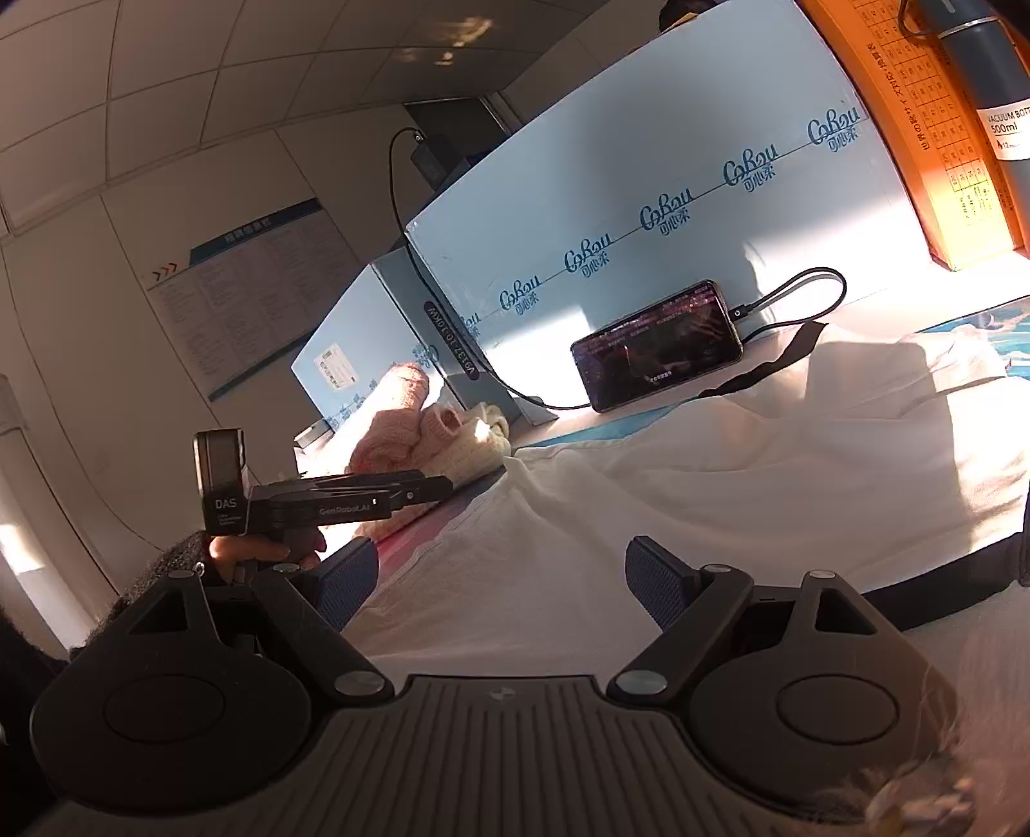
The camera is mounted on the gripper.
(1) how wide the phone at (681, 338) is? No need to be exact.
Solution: 8 cm
